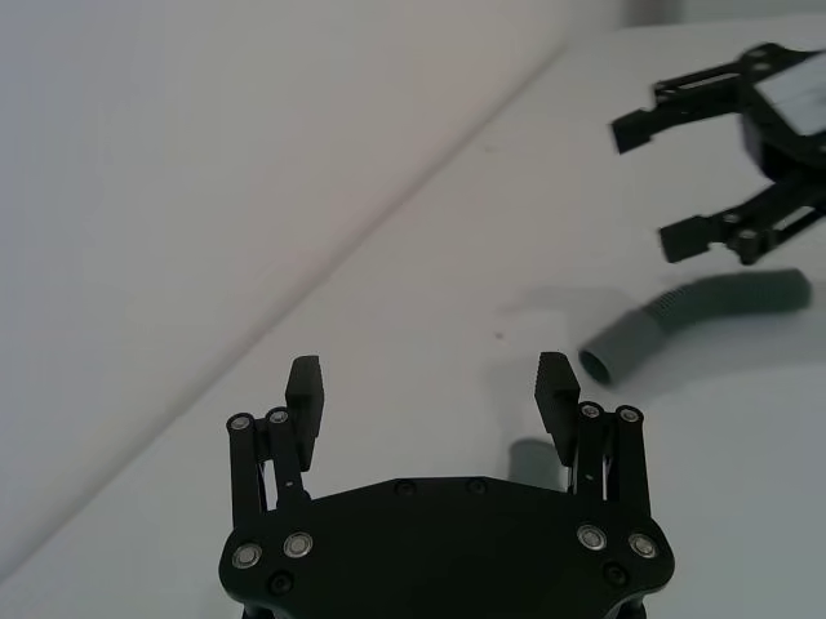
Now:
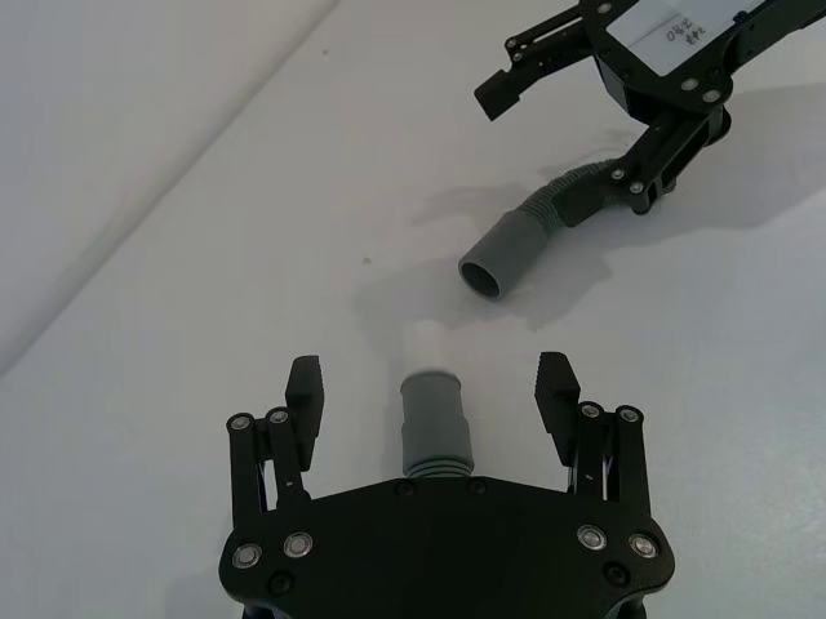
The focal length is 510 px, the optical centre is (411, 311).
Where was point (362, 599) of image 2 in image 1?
on the gripper
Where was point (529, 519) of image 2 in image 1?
on the gripper
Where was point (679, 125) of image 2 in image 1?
moved
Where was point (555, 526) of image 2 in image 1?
on the gripper
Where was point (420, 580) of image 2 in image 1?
on the gripper
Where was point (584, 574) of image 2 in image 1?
on the gripper
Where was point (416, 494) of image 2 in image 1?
on the gripper
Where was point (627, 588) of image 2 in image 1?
on the gripper
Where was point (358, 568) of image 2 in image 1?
on the gripper
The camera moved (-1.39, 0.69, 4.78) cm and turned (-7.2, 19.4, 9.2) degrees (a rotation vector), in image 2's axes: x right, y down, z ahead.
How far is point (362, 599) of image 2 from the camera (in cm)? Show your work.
Match in image 1: it moves with the camera, so can't triangulate
Depth by eye ≈ 9.0 cm
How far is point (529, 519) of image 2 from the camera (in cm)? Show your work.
Match in image 1: it moves with the camera, so can't triangulate
Depth by eye ≈ 10.2 cm
